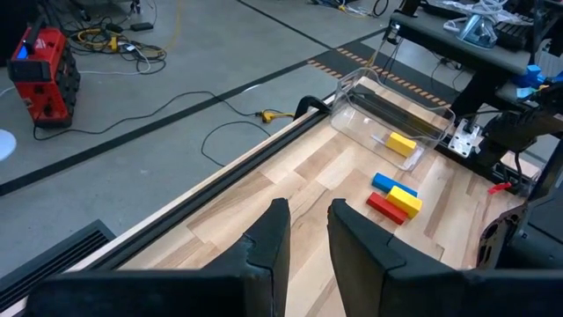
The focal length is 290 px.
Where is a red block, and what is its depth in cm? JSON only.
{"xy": [376, 202], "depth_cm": 54.1}
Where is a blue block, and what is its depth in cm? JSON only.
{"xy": [382, 183], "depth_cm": 57.8}
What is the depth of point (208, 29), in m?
2.98
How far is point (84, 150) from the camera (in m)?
1.56
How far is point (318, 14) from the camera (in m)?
4.01
